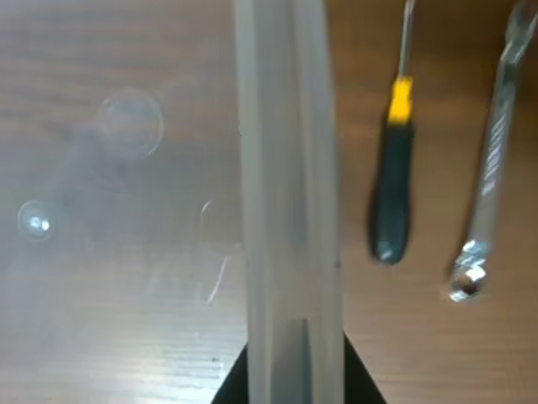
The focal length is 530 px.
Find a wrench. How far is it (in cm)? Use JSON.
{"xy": [467, 275], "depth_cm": 28.6}
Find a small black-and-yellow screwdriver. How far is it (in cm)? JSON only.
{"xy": [391, 197], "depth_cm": 27.7}
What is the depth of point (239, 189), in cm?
29.9
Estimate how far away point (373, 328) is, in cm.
28.7
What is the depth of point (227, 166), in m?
0.30
